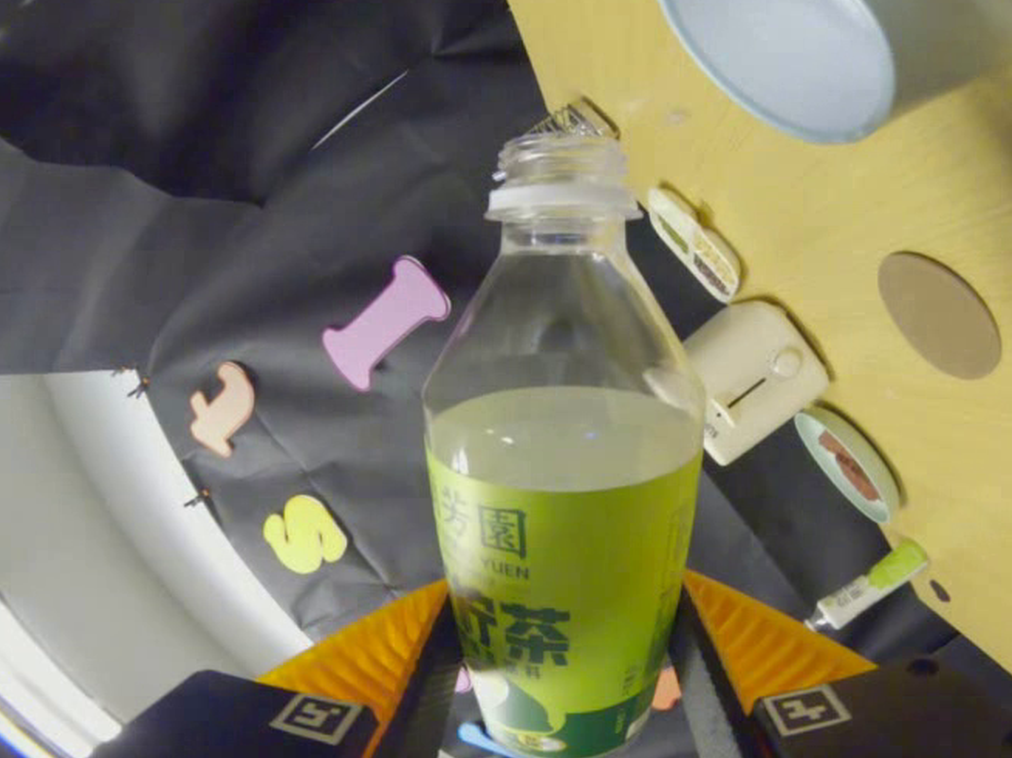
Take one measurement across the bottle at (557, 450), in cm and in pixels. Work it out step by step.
Physical size ≈ 5.6 cm
Edges: (427, 450), (701, 450)
Size in pixels = 701 − 427 = 274 px
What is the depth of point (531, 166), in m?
0.098
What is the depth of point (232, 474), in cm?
103.9
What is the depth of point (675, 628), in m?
0.118
